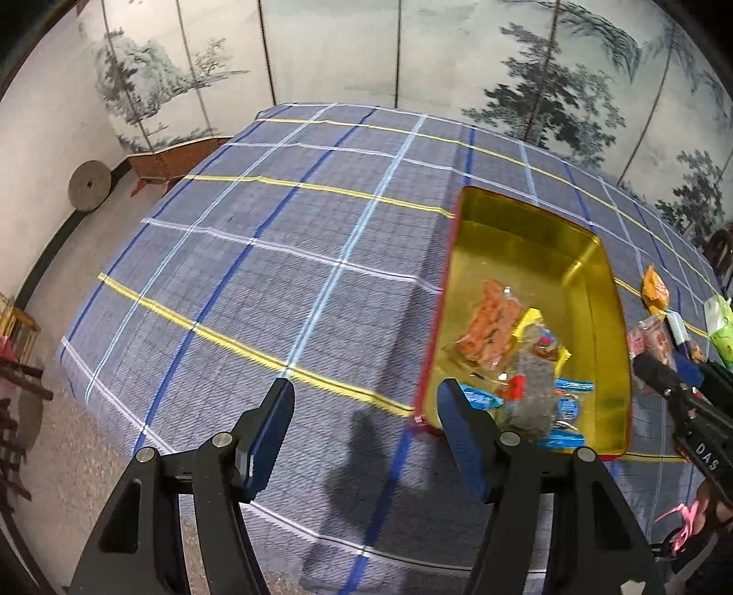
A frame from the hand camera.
**From where this photo was taken, how far away is the grey speckled packet @ (532, 398) (m)?**
0.165 m

**Give me the range from the camera to the blue plaid tablecloth @ (284, 256). In m, please.**
0.268 m

**How far do you reckon the blue plaid tablecloth @ (284, 256) is from the gold tin @ (527, 229) (m)?**
0.262 m

**What's the length of the vector from the grey speckled packet @ (532, 398) to the spot at (188, 292) (m)?**
0.317 m

**Tell me the distance from the viewpoint to the gold tin @ (527, 229). In m, please.**
0.268 m

**The spot at (243, 221) and the spot at (255, 380): which is further from the camera?**
The spot at (243, 221)

**From the camera's point of view, is the spot at (188, 292) or the spot at (293, 507) farther away?**
The spot at (188, 292)

**Say the depth of the spot at (365, 449). In m, please.**
0.179 m

